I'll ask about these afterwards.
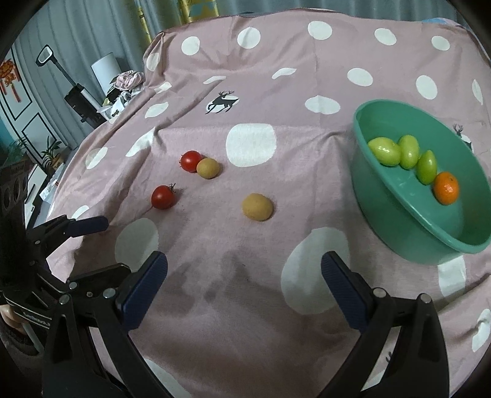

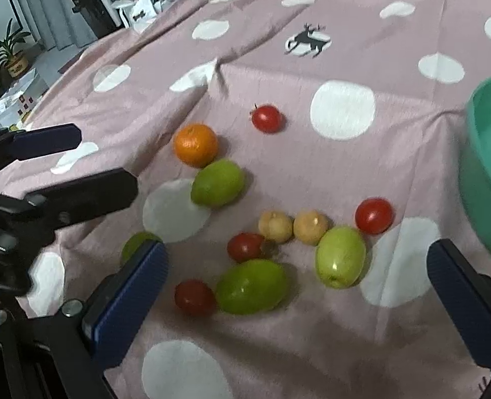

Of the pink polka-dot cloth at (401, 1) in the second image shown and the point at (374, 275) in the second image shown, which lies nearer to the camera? Depth-wise, of the pink polka-dot cloth at (401, 1) in the second image shown and the point at (374, 275) in the second image shown, the nearer is the point at (374, 275) in the second image shown.
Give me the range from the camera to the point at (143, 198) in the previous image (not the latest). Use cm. The camera is separated from the point at (143, 198) in the previous image (not the latest) by 23.3cm.
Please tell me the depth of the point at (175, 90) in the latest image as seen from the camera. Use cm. In camera coordinates, the point at (175, 90) in the latest image has a depth of 35.1cm.
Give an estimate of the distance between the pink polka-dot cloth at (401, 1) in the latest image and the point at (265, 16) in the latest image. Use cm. The actual distance between the pink polka-dot cloth at (401, 1) in the latest image and the point at (265, 16) in the latest image is close to 25.7cm.
